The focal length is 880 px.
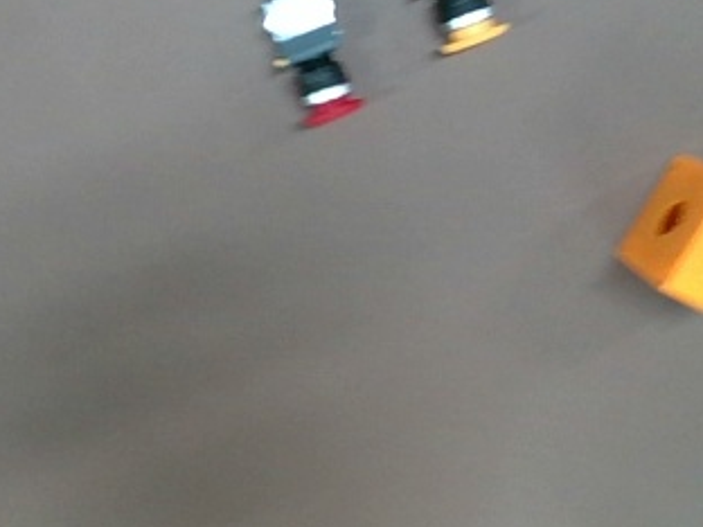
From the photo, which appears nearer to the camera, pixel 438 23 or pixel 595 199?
pixel 438 23

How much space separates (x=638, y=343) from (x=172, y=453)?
320mm

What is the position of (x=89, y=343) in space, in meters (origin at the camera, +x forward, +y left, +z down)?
(0.566, 0.175, 0.053)

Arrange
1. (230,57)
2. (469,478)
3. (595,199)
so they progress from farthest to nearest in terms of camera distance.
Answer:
1. (469,478)
2. (595,199)
3. (230,57)

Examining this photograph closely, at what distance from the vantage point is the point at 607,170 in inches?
21.90

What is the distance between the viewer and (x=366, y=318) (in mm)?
574

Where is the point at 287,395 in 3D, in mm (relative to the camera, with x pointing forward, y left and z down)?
(586, 44, 88)

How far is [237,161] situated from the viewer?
53.8 centimetres

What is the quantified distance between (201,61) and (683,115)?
0.295 metres

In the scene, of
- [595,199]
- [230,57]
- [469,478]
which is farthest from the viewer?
[469,478]

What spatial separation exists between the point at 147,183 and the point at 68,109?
6.6 cm

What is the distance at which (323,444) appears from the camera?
59.9 centimetres

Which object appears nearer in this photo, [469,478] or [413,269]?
[413,269]

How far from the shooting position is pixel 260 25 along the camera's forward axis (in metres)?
0.516

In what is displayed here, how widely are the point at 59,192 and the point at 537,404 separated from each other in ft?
1.127

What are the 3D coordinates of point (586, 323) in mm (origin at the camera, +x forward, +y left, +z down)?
(585, -152, 39)

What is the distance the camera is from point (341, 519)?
24.24 inches

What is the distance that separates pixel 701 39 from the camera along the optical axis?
53.7 centimetres

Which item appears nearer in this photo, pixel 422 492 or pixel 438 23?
pixel 438 23

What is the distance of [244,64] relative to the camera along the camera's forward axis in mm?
521

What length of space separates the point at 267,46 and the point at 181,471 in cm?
29.4

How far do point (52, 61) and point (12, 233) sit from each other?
113 mm

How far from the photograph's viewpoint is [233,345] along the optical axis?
0.573 meters
